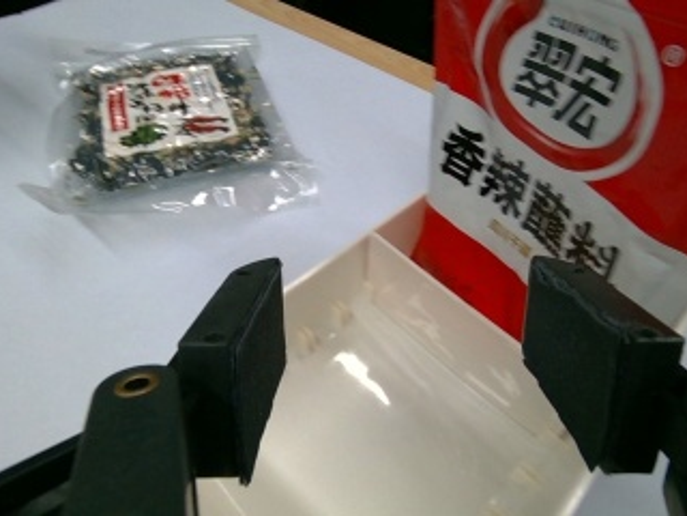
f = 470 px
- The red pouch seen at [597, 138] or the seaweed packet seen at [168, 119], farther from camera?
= seaweed packet
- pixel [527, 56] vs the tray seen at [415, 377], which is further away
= tray seen at [415, 377]
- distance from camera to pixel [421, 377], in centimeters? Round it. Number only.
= 25
